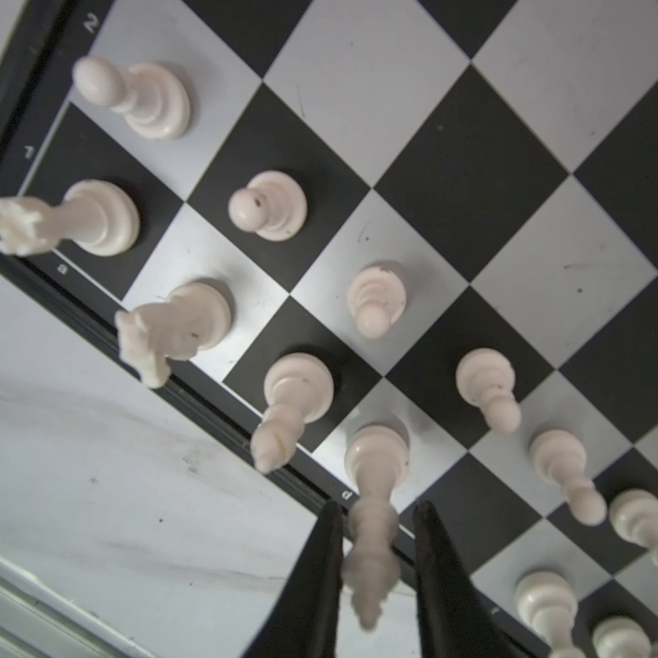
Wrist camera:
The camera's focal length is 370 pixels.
Sweeping right in the camera image, does the gripper travel away from or toward the white pawn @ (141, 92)?
A: away from
B: toward
=> A
To centre the board @ (624, 181) in the photo, should the camera be panned left or right?
A: left
B: right
=> B
If the white pawn were pushed sideways toward the image's nearest edge, would it go right or left?
A: left
B: right
=> A
Suppose the board @ (624, 181) moved straight down the image without any sideways drift. Would it end up in the right half of the frame?
A: no
B: yes
=> B
